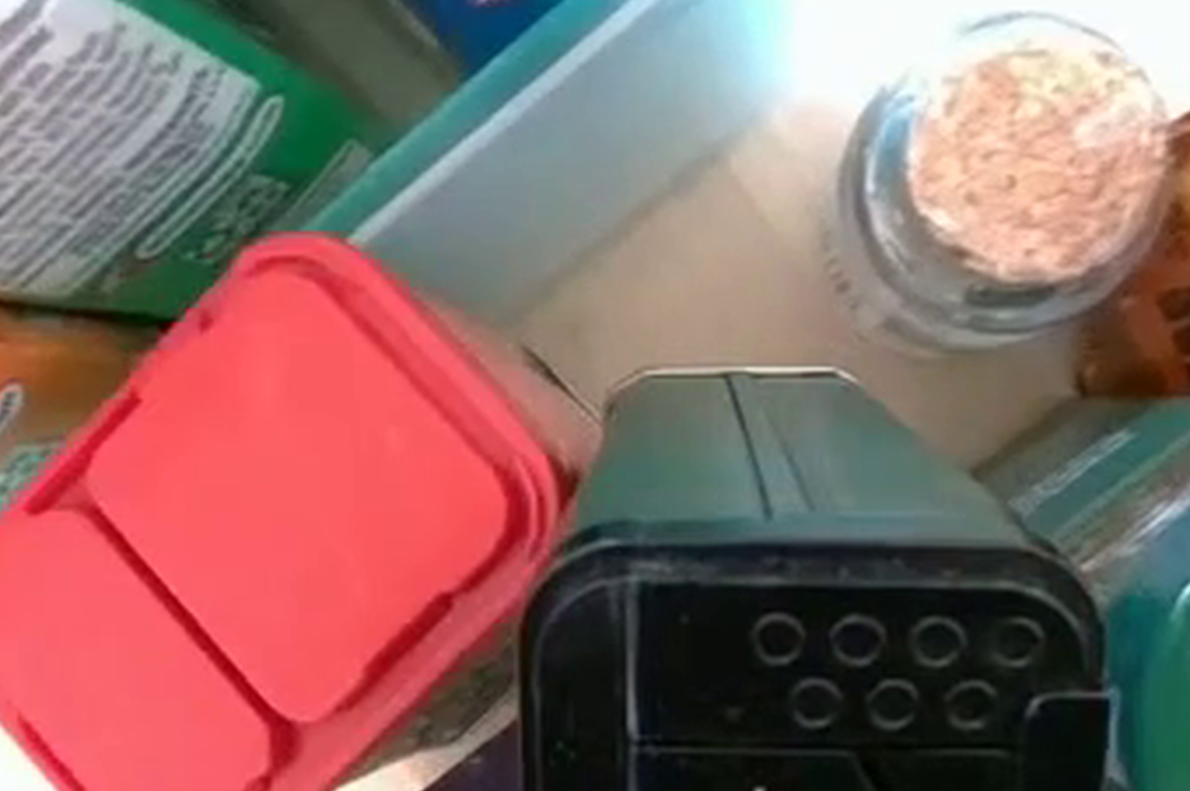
Query: Can the hand, opened 2 cm, get around the small spice jar @ <1002, 187>? Write 1 for yes and 0 for no.
Result: 0
Query: What's the camera depth reading for the small spice jar @ <1002, 187>?
Result: 13.8 cm.
